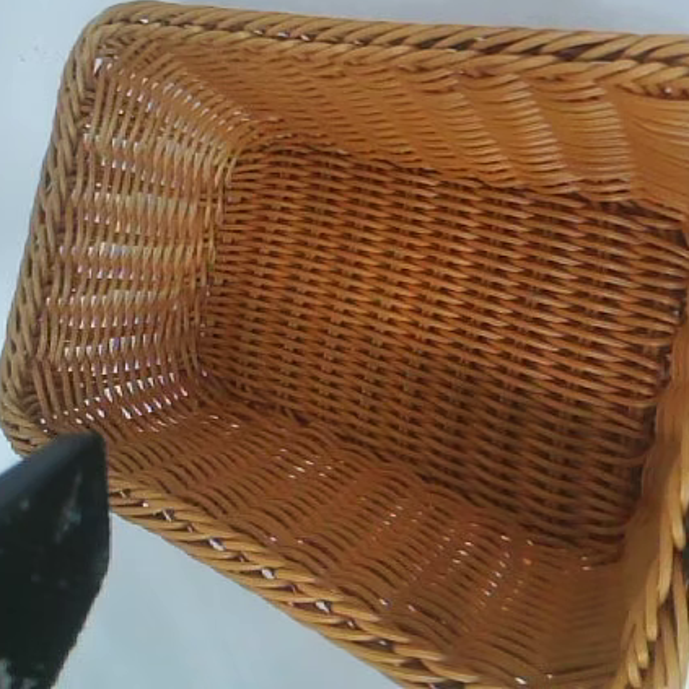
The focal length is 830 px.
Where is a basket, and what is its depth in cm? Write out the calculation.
Location: (427, 36)
Opposite edges: (324, 635), (458, 26)
Span in pixels = sqrt((458 - 324)^2 + (635 - 26)^2) = 624 px
Real span ≈ 18.2 cm
Depth = focal length * real span / span in pixels = 830 * 18.2 / 624 = 24.2 cm
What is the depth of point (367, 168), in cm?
35.8
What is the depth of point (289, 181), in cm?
37.7
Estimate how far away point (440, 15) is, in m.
0.346
